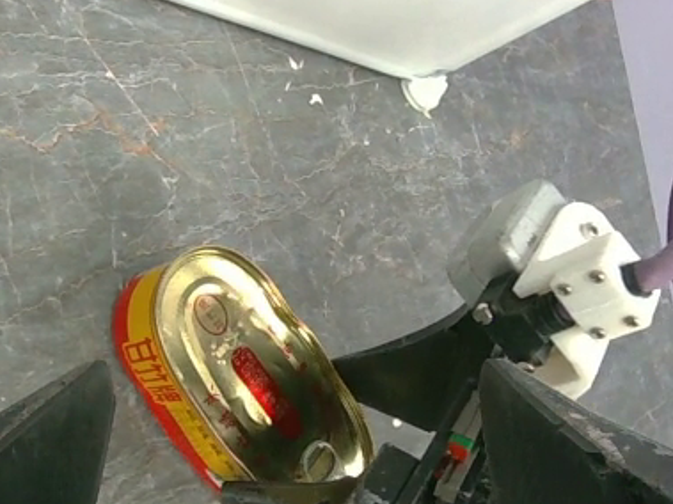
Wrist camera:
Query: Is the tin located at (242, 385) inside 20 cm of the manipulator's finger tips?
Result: Yes
